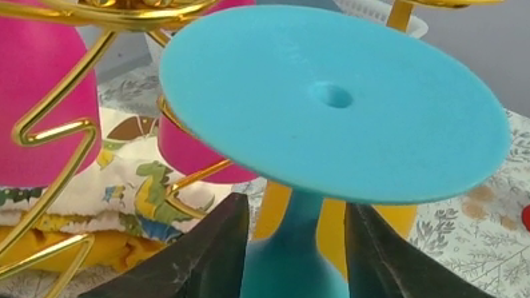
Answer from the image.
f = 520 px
the dinosaur-print cloth at 119,194 offset from the fingertips along pointing direction: 158 millimetres
the dinosaur-print cloth at 119,194 sideways distance from gripper: Left: 146 millimetres
